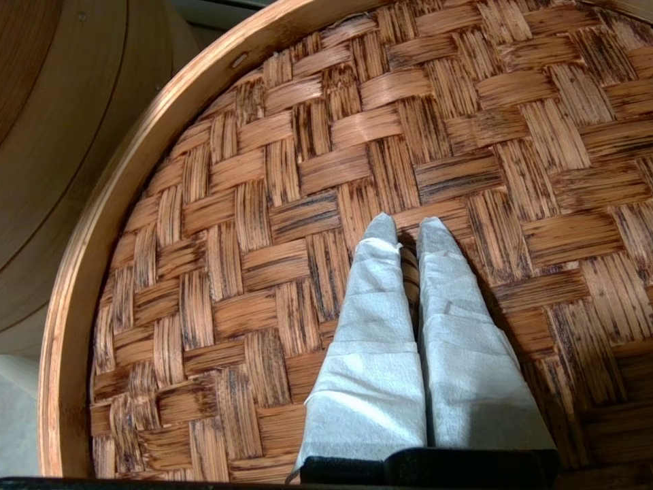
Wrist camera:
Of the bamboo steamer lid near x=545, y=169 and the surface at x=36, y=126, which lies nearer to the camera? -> The bamboo steamer lid near x=545, y=169
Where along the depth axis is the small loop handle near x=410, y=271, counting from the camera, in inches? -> Roughly 5 inches
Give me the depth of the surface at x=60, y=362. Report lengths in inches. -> Roughly 6 inches
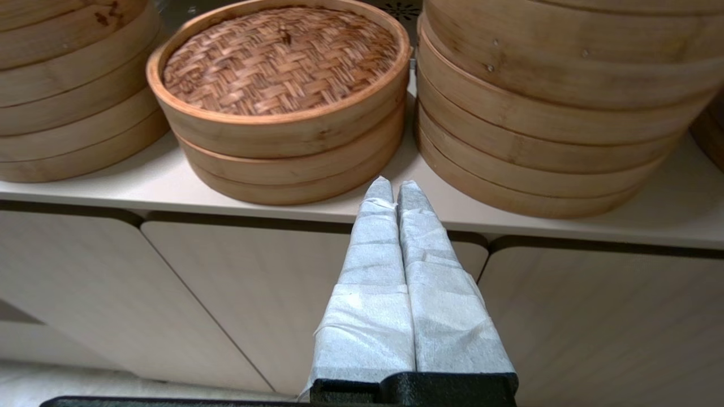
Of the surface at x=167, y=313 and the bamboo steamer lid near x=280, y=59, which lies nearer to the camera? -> The bamboo steamer lid near x=280, y=59
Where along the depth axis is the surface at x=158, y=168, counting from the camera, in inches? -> Roughly 17 inches
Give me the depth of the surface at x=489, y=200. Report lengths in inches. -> Roughly 15 inches
